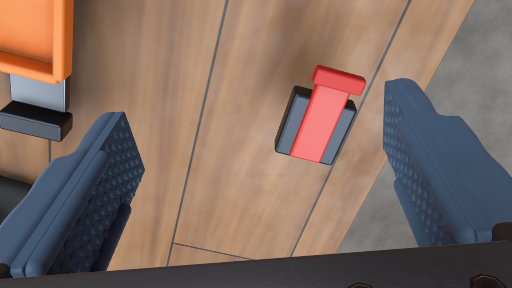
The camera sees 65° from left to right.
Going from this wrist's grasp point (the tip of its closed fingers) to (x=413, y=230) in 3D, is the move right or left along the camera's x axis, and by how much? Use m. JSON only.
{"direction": "right", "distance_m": 0.045}

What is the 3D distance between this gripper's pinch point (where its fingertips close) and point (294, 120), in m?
0.156

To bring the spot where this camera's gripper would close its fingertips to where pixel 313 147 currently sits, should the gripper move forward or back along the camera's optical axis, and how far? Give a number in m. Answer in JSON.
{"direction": "forward", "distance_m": 0.160}

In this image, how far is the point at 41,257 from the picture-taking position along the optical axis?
0.091 metres

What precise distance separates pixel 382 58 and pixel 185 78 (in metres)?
0.173

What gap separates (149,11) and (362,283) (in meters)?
0.315

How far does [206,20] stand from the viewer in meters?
0.331

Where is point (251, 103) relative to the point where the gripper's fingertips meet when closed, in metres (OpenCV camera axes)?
(-0.004, -0.032, 0.218)

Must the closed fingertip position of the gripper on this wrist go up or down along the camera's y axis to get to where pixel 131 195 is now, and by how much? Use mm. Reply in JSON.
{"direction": "down", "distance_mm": 25}

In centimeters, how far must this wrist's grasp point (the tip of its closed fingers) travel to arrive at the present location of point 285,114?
16.1

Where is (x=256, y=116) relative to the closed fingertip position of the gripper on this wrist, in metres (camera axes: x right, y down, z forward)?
(0.001, -0.020, 0.225)

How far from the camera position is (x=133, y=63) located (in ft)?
1.159

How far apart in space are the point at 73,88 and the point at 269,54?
182mm

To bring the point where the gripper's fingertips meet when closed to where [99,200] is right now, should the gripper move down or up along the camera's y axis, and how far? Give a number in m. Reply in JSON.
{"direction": "down", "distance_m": 0.023}

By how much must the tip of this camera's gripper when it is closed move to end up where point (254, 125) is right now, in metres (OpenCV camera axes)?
(-0.001, -0.012, 0.230)

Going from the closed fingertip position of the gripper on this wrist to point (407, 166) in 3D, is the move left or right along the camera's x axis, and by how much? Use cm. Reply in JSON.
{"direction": "right", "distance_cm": 4.7}

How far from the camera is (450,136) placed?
10.6 cm

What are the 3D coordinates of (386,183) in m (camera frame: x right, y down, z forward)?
(0.429, 0.130, 1.319)

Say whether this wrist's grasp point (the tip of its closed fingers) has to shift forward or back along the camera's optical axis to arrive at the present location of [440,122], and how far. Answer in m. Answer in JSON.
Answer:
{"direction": "back", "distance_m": 0.042}

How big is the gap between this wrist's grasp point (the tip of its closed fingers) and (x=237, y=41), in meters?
0.204
